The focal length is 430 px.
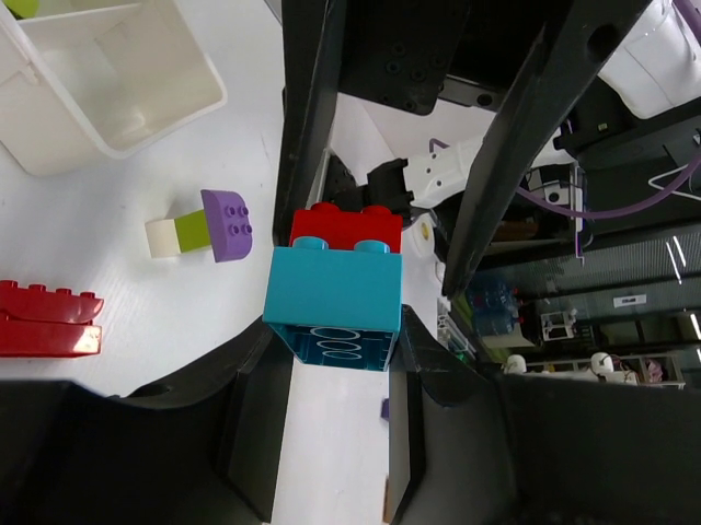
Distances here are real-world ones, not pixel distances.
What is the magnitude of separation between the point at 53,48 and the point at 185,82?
0.314 ft

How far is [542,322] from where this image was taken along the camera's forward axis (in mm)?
4915

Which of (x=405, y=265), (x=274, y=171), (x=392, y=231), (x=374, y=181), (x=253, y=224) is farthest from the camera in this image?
(x=405, y=265)

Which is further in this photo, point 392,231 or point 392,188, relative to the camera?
point 392,188

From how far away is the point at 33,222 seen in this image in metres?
0.299

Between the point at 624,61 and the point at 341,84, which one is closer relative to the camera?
the point at 341,84

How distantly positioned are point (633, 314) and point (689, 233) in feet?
3.726

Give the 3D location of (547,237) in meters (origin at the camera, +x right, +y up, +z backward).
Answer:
(1.900, 0.276, -4.143)

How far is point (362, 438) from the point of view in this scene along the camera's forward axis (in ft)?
2.040

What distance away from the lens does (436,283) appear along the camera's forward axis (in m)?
1.049

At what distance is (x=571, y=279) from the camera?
4.453m

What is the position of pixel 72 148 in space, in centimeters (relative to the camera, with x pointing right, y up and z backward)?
(-17.2, 7.3, -26.3)

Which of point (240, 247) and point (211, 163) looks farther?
point (211, 163)

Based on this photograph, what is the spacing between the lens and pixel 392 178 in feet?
1.903

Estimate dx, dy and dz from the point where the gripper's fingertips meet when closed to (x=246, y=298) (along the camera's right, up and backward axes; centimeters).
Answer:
(-10.8, -1.8, -32.4)

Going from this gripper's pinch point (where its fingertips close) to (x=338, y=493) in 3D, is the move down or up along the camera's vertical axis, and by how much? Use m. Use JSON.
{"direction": "down", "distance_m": 0.275}

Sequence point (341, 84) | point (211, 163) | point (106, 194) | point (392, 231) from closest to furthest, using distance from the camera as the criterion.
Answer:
1. point (392, 231)
2. point (341, 84)
3. point (106, 194)
4. point (211, 163)

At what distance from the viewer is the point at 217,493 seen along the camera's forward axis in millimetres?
73

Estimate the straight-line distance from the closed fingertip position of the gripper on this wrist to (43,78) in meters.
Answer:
0.220

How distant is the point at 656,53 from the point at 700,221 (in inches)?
164.08

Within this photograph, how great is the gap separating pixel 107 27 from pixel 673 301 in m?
5.314

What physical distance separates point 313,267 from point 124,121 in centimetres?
35.4

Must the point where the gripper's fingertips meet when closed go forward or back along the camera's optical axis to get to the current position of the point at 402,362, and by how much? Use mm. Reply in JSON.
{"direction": "back", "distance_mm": 57}

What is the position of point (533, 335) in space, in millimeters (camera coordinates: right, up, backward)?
(2102, -790, -4912)

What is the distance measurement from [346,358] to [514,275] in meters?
4.666

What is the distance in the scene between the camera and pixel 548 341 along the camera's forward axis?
16.246ft

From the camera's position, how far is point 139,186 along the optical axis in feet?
1.246
